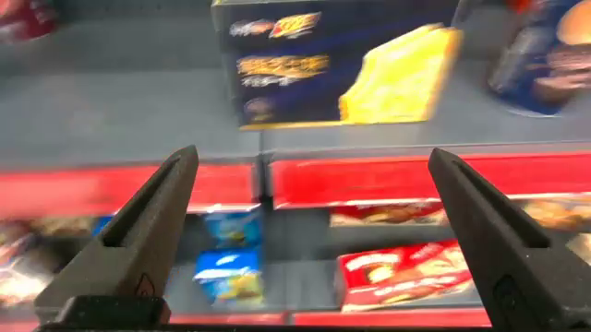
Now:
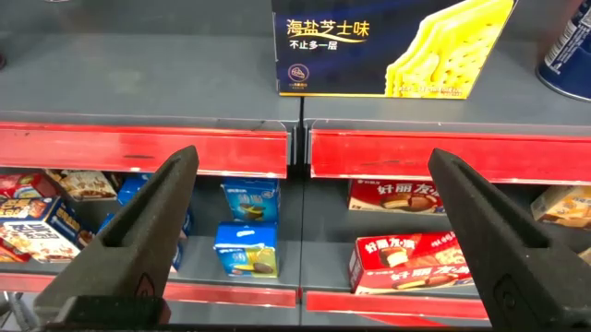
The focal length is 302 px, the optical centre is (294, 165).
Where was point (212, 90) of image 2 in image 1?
[175, 128]
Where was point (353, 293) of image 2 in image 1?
[339, 312]
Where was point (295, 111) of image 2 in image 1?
[255, 145]
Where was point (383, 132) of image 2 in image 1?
[342, 160]
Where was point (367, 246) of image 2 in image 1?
[347, 264]
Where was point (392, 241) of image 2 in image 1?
[373, 256]
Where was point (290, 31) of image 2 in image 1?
[240, 71]
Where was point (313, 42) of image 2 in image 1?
[264, 80]
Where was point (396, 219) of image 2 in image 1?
[378, 233]
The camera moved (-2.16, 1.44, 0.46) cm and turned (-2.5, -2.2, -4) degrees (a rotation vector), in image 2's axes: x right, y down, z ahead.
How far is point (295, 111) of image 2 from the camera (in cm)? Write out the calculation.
Same point in image 1: (255, 145)
Lens distortion: small
Without the rotation = (255, 145) rotated by (2.5, 2.2, 4) degrees = (269, 130)
Shift in x = 269 - 295 = -26 px
Pixels from centre = 269 - 294 = -25 px
Depth = (focal length × move right - pixels from centre × move ahead) / shift = (302 × (-2.16) - (-25) × 0.46) / (-26) = (-652.32 - (-11.5)) / (-26) = -640.82 / (-26) = 24.6 cm
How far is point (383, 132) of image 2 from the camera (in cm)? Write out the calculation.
Same point in image 1: (342, 160)
Lens distortion: small
Without the rotation = (342, 160) rotated by (2.5, 2.2, 4) degrees = (355, 151)
Shift in x = 355 - 383 = -28 px
Pixels from centre = 355 - 294 = 61 px
Depth = (focal length × move right - pixels from centre × move ahead) / shift = (302 × (-2.16) - 61 × 0.46) / (-28) = (-652.32 - 28.06) / (-28) = -680.38 / (-28) = 24.3 cm
